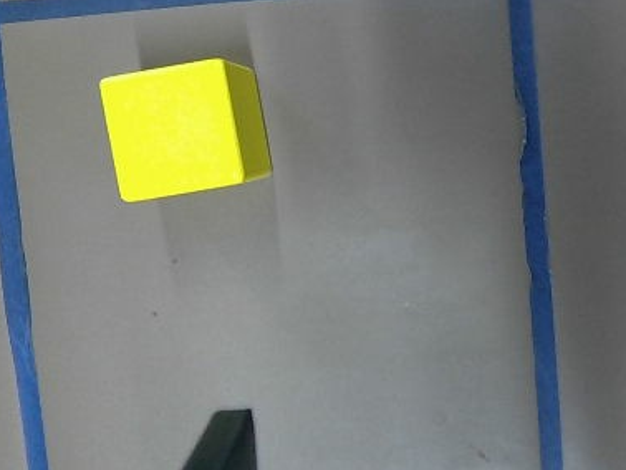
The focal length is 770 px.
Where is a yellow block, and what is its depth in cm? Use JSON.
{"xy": [186, 131], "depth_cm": 29.5}
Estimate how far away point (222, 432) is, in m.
0.14
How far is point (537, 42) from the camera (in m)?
0.33
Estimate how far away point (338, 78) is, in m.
0.34
